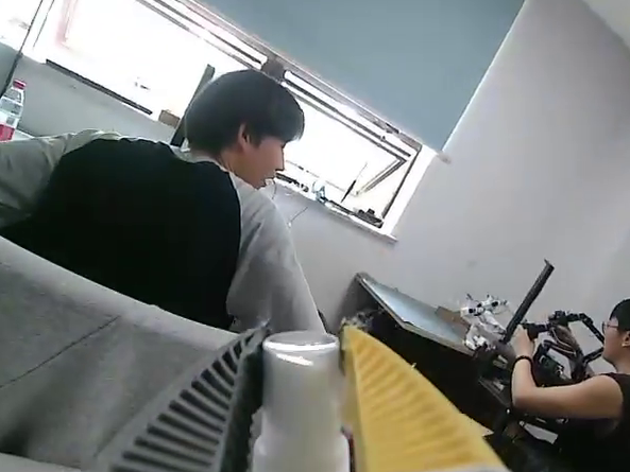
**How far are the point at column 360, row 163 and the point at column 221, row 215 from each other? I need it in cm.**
201.5 cm.

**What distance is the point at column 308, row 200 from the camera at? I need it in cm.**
264.0 cm.

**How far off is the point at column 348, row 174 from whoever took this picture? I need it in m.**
2.662 m.

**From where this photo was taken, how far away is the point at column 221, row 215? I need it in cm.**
72.7 cm.

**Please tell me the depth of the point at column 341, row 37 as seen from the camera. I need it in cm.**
237.3 cm.

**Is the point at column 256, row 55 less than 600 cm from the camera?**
Yes.

